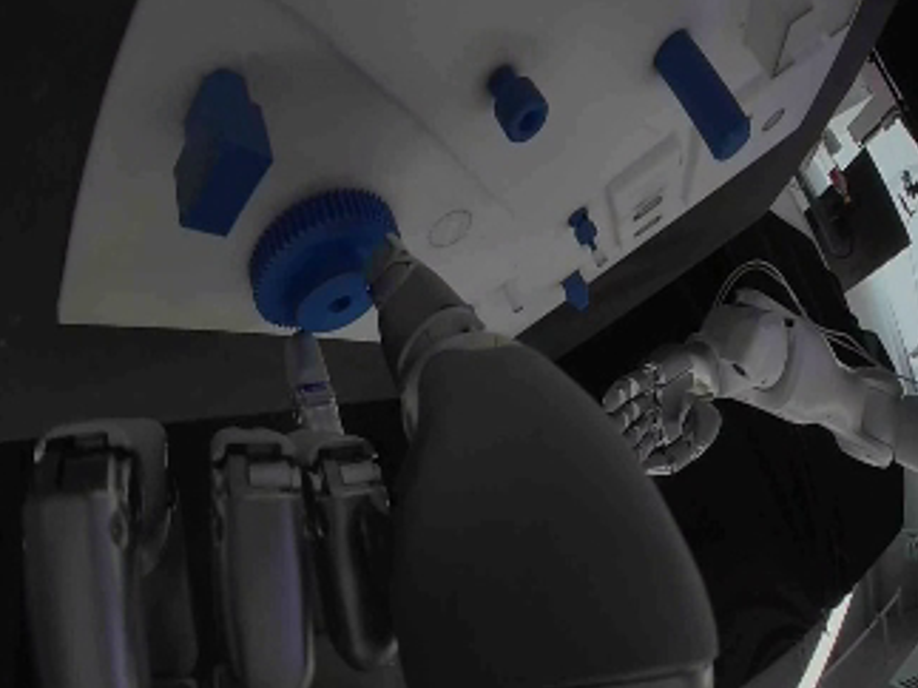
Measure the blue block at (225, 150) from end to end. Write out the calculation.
Actual size ≈ 3.0 cm
Endpoints: (208, 231), (241, 78)
Size in pixels = sqrt((241 - 208)^2 + (231 - 78)^2) = 157 px
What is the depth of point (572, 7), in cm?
7.5
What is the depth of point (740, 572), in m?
0.770
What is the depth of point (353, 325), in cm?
21.1
